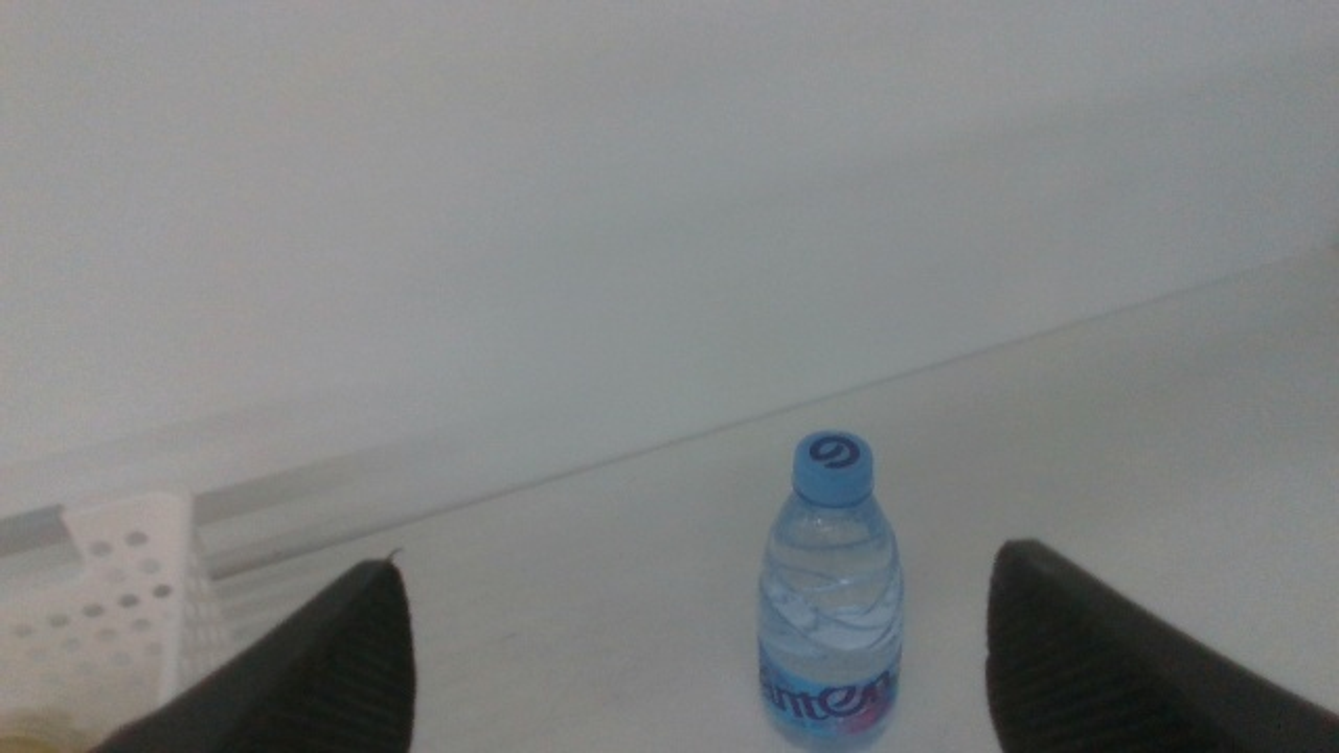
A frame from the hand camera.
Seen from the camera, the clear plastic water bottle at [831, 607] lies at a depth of 38 cm.
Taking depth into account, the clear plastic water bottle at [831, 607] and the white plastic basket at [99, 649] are 35 cm apart.
